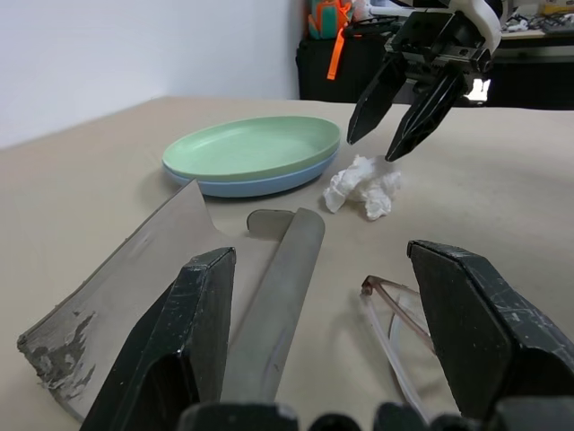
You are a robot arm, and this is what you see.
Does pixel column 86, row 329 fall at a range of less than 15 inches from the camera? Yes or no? Yes.
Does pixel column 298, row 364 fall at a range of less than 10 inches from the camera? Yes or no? Yes.
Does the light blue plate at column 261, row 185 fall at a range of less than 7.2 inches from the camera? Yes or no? No.
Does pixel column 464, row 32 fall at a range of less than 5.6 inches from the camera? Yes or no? No.
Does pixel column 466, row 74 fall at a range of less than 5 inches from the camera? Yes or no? No.
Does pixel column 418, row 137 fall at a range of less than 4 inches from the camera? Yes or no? No.
